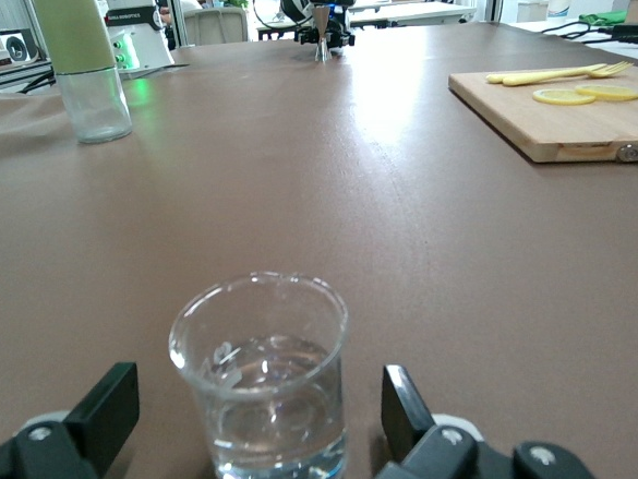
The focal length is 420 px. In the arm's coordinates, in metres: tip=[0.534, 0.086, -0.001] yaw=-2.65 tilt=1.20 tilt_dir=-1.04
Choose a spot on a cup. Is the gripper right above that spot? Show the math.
Cup: at (256, 344)
Going straight down, the gripper lands at: (264, 378)
Gap right in the image: about -0.004 m
Gap up in the image: about 0.016 m
Image right, in the arm's axes = (cos(yaw), sin(yaw)) = (cos(-2.65), sin(-2.65)) = (-0.882, -0.472)
Image up, in the arm's axes = (-sin(yaw), cos(yaw)) = (0.472, -0.882)
Move = gap right * image right + gap up * image up = -0.004 * (-0.882, -0.472) + 0.016 * (0.472, -0.882) = (0.011, -0.012) m
New position = tip + move = (0.534, 0.086) + (0.011, -0.012) = (0.545, 0.074) m
Length of the move = sqrt(0.011^2 + (-0.012)^2) = 0.016 m
Lined up (within 0.02 m)? 0.016 < 0.02, so yes
